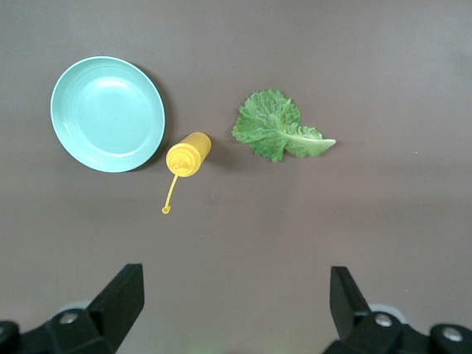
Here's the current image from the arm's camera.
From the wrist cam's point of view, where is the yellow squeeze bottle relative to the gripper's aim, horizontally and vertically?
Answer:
left by 8.7 cm; up by 3.0 cm
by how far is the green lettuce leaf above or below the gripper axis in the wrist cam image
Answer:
up by 7.7 cm
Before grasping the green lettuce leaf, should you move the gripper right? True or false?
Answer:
true
